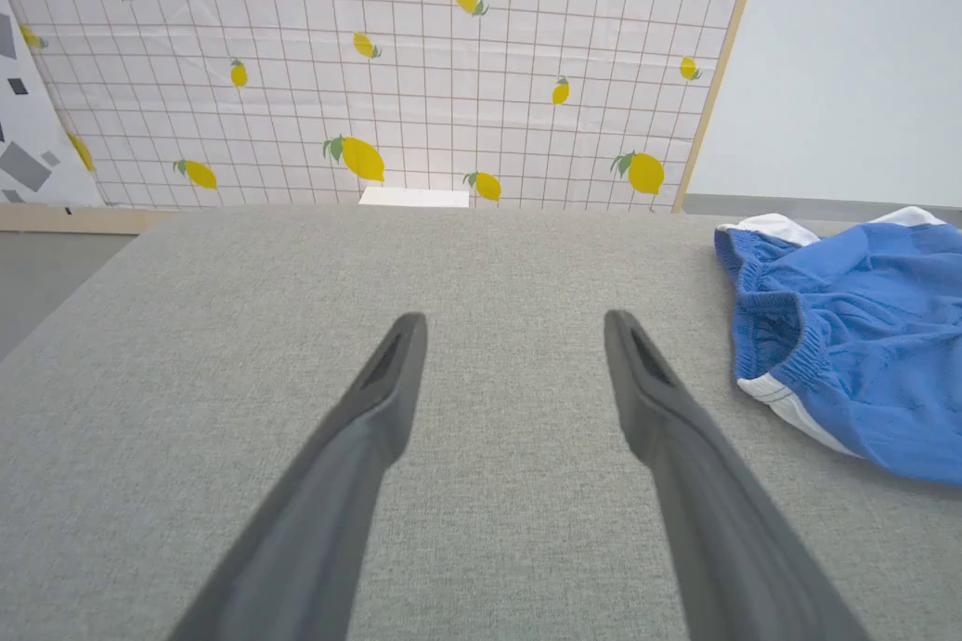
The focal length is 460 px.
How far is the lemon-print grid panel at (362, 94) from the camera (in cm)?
87.9
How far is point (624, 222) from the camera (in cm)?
45.9
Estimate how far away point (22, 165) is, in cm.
90.8
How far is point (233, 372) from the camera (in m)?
0.278
